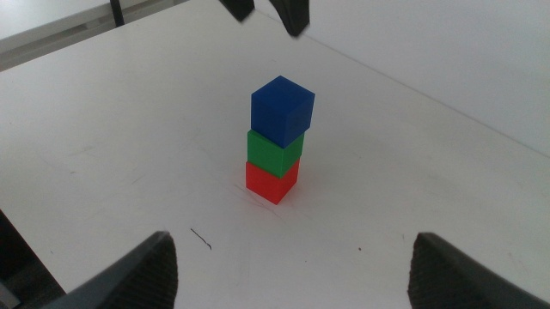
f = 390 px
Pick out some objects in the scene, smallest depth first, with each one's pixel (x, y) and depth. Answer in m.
- blue cube: [282, 110]; 0.405 m
- green cube: [264, 154]; 0.460 m
- red cube: [269, 186]; 0.498 m

